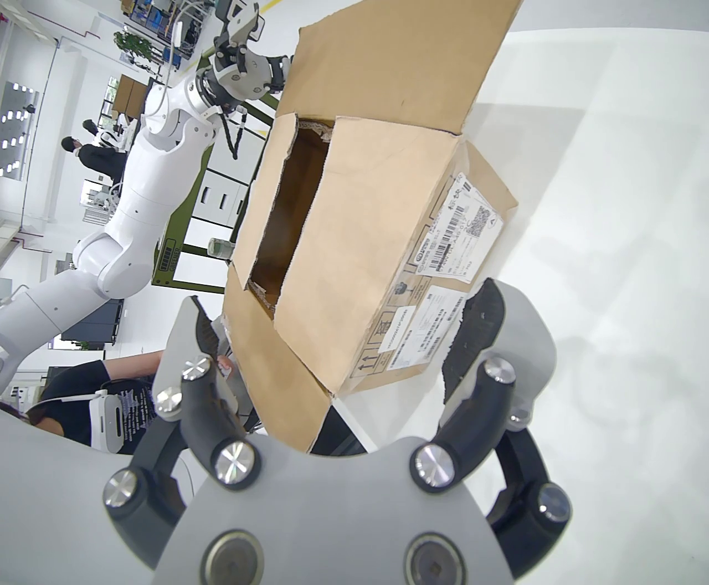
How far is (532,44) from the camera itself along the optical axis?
0.934 ft

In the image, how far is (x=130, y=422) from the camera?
695mm

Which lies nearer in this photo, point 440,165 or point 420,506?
point 420,506

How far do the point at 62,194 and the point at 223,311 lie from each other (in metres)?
6.35

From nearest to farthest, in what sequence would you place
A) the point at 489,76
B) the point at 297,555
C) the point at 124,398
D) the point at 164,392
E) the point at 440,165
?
the point at 297,555, the point at 164,392, the point at 440,165, the point at 489,76, the point at 124,398

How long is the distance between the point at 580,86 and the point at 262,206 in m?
0.40

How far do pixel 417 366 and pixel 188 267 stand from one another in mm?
3329

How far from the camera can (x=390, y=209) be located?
0.685 ft

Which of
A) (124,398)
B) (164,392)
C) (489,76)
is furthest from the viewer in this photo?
(124,398)

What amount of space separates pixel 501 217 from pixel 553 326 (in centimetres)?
12.2

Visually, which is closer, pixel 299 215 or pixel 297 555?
pixel 297 555

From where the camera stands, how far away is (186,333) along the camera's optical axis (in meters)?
0.09

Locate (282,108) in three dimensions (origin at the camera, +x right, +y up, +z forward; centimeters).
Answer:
(-8.6, 24.5, 36.3)

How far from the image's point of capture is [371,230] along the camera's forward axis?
0.22 m

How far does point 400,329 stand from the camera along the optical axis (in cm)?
24.9

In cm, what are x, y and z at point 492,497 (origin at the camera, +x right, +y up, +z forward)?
(16.1, -23.2, 26.4)

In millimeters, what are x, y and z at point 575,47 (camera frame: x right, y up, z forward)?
(257, 258, 250)

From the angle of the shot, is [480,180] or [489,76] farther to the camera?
[489,76]

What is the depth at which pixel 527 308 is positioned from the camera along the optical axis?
3.35 inches

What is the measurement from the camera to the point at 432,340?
306 mm

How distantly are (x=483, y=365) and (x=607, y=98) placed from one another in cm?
34.0

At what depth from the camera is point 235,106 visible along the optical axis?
39.3 centimetres

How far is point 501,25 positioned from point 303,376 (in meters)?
0.32
